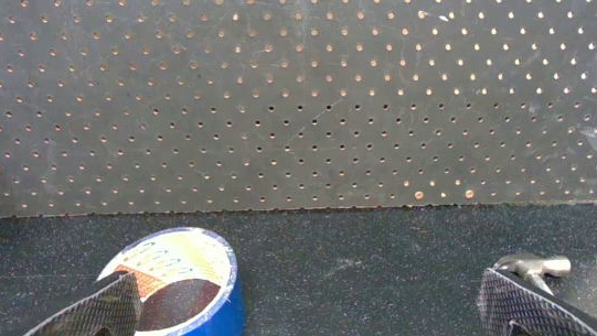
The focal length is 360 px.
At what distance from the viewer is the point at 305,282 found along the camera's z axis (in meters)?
0.287

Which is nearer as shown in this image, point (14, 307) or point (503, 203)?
point (14, 307)

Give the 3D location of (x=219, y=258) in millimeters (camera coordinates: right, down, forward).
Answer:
(-57, 65, 263)

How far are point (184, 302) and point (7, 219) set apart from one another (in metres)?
0.228

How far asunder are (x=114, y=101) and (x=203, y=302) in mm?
191

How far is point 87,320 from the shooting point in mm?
76

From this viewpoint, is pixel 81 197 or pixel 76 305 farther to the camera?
pixel 81 197

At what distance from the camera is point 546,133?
1.094ft

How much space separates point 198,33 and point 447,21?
20.8cm

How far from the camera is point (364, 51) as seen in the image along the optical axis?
0.304 meters

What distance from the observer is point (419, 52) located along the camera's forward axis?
0.304 meters

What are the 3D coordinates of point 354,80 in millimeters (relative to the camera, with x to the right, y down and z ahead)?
(49, -76, 314)

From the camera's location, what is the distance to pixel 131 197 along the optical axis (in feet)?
1.183

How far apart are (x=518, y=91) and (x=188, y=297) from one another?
33.1 centimetres

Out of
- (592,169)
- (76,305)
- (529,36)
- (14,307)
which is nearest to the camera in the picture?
(76,305)

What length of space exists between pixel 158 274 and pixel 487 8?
0.338 m

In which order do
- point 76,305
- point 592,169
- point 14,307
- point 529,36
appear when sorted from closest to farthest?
point 76,305
point 14,307
point 529,36
point 592,169

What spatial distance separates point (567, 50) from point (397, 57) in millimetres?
150

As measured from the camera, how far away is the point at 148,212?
1.202 feet

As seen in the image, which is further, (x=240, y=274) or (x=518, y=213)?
(x=518, y=213)

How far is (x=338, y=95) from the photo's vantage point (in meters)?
0.319

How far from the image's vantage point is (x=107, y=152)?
0.342 m

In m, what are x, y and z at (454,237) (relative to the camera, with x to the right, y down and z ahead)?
(0.143, 0.064, 0.327)
